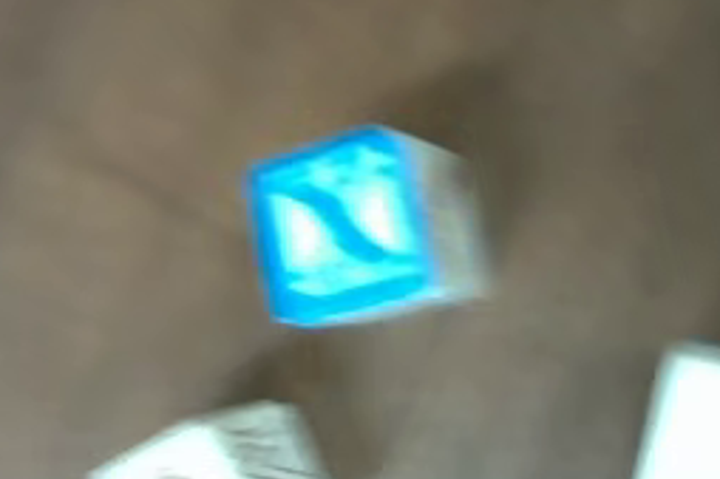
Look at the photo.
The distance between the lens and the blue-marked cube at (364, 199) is 16.4 cm.
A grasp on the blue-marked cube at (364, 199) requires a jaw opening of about 4.2 cm.
